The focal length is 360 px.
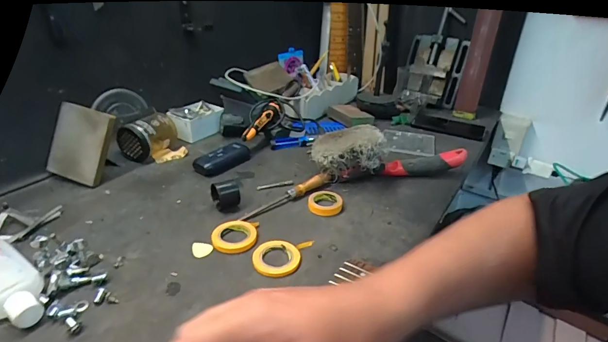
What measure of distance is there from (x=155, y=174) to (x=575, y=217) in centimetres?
59.7

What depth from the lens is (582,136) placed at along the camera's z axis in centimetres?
85.1

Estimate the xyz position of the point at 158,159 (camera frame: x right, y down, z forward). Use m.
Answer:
(-0.283, -0.023, 0.699)

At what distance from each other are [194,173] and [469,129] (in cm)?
63.2

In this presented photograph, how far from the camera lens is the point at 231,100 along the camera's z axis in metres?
0.870

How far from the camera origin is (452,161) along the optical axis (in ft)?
2.150

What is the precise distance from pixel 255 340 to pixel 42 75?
1.940 ft

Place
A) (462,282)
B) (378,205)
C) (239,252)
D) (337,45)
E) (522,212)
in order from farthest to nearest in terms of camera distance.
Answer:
(337,45)
(378,205)
(239,252)
(522,212)
(462,282)

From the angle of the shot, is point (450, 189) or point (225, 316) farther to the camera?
point (450, 189)

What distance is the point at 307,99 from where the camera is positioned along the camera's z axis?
86.7 centimetres

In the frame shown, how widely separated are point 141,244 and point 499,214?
0.435 metres

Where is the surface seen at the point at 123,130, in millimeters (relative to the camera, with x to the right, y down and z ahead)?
(-333, -75, 662)

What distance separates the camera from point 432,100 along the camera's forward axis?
3.156ft

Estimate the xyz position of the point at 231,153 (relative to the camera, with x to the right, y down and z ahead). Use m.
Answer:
(-0.135, -0.032, 0.671)

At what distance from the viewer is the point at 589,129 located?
0.844 metres

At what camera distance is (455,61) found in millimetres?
926

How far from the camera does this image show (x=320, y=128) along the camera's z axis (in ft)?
2.682

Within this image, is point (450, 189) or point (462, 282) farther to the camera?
point (450, 189)

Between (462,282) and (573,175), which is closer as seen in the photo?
(462,282)

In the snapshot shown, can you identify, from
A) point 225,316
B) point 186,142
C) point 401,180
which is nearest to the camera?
point 225,316

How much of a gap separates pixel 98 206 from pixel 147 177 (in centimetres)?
10.2

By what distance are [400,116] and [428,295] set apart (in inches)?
26.52

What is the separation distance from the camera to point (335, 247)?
0.484m
